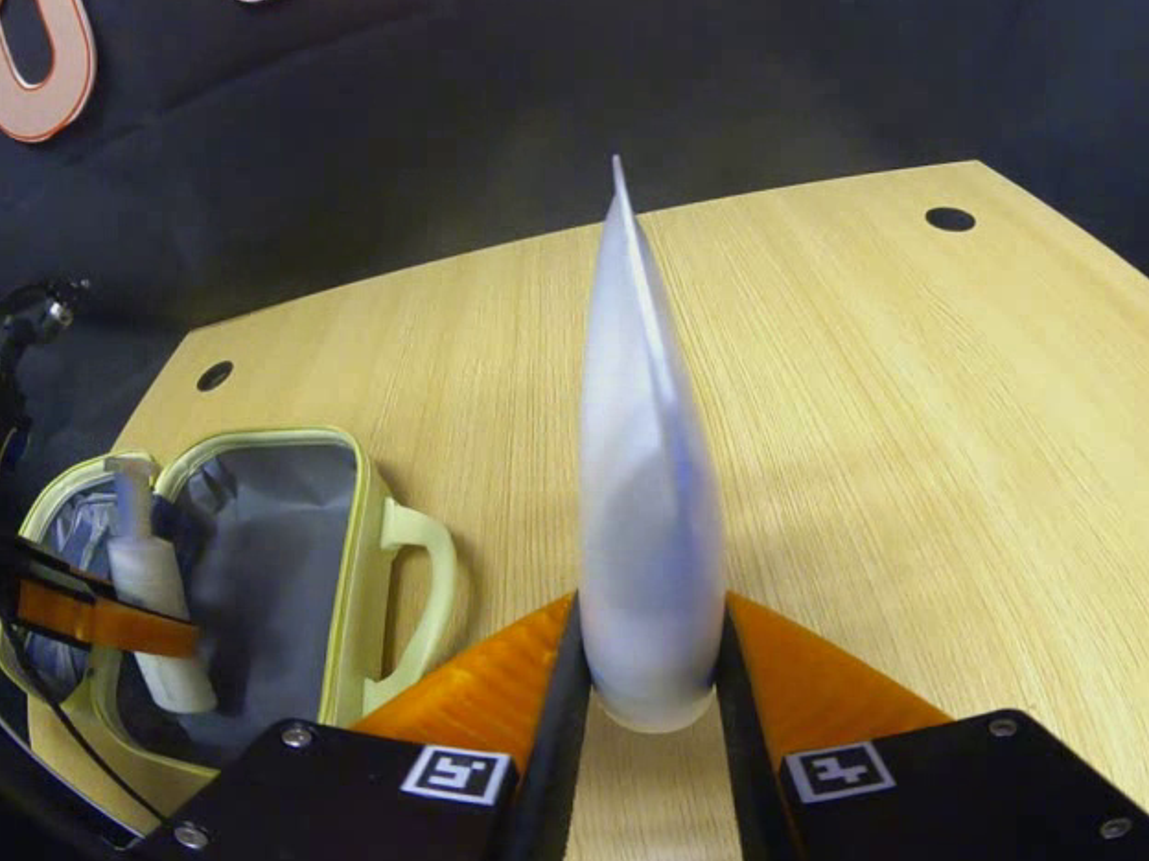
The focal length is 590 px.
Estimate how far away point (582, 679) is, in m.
0.11
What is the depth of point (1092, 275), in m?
0.47
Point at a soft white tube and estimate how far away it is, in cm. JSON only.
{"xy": [643, 477], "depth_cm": 10.2}
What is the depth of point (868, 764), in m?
0.06
